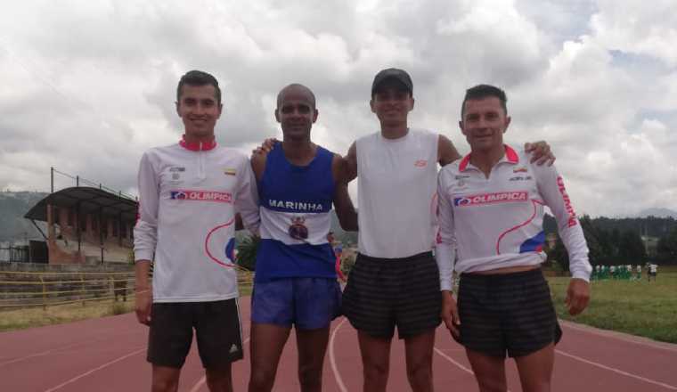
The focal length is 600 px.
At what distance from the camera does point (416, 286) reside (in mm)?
2949

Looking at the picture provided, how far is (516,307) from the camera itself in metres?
2.70

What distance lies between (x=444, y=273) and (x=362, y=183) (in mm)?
615

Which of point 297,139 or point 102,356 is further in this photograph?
point 102,356

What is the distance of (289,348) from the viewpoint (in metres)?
8.30

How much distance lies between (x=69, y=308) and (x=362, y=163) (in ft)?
50.2

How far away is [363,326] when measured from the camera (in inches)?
118

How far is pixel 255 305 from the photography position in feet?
10.4

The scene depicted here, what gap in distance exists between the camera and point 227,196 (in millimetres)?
2953

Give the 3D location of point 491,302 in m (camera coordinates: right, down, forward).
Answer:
(0.69, 0.48, 2.72)

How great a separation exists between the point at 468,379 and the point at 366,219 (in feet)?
12.9

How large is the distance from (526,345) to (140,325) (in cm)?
1091

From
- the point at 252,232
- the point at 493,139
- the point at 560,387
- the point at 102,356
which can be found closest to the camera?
the point at 493,139

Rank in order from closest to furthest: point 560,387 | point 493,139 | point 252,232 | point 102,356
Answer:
point 493,139 → point 252,232 → point 560,387 → point 102,356

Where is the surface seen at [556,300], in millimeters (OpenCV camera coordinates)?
(6266, 3011, 17391)

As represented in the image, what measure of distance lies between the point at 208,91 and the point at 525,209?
162 centimetres

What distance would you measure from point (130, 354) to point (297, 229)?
6.20 m

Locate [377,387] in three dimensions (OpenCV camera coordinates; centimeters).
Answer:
(19, 94, 297)

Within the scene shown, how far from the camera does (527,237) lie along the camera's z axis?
273 centimetres

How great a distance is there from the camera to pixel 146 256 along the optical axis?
9.68ft

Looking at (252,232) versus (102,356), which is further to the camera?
(102,356)

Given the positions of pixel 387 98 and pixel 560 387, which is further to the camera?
pixel 560 387

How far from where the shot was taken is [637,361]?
299 inches
